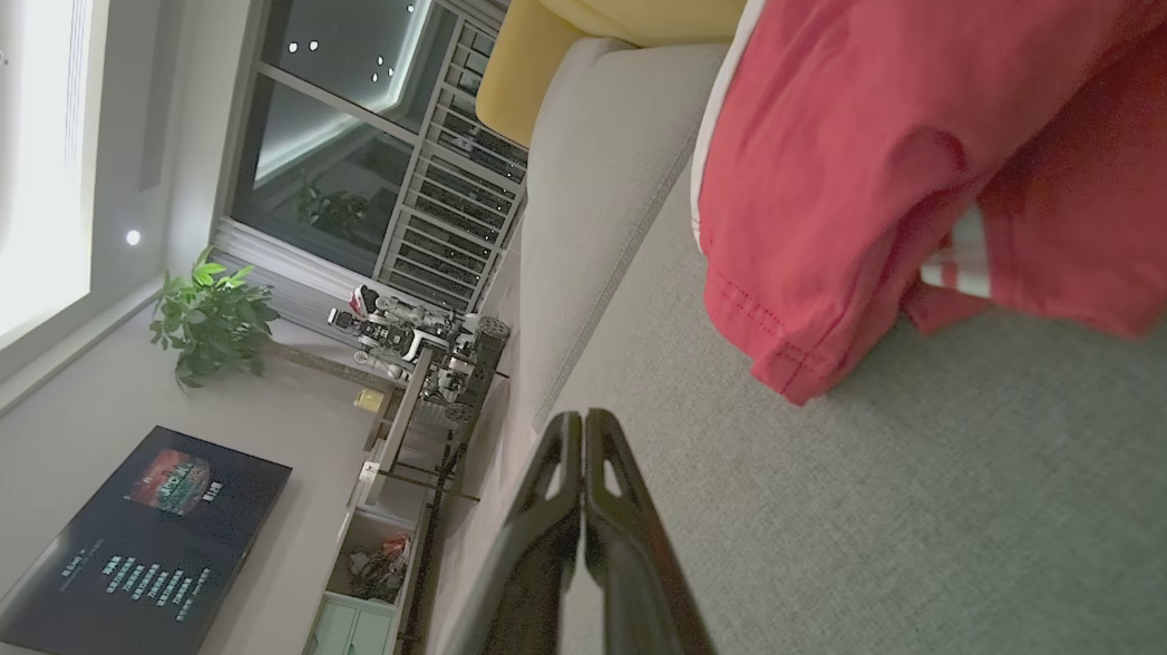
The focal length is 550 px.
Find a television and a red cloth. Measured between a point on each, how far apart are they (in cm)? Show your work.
Television: pixel (112, 604), depth ≈ 220.8 cm
Red cloth: pixel (1038, 75), depth ≈ 10.8 cm
Difference across the image ≈ 224.4 cm
Depth difference = 220.8 - 10.8 = 210.0 cm
Total distance = √(difference across the image² + depth difference²) = √(224.4² + 210.0²) = 307.3 cm
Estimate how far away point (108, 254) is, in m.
3.181
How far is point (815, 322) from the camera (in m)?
0.165
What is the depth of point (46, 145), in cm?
246.0
